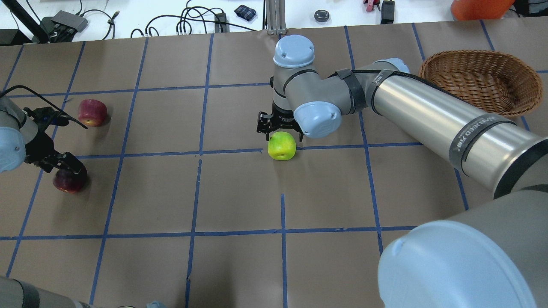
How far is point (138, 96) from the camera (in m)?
0.992
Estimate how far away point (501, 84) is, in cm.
91.4
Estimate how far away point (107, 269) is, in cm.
77.1
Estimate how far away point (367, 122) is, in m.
0.906
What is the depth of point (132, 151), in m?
0.907
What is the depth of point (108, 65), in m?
1.059
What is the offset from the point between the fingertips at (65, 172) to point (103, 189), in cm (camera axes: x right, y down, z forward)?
7.3, 5.3, 5.3
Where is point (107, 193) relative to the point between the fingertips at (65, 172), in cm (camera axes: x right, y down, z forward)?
8.7, 6.3, 4.8
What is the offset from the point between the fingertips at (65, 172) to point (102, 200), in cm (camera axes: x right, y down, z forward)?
8.2, 8.2, 3.4
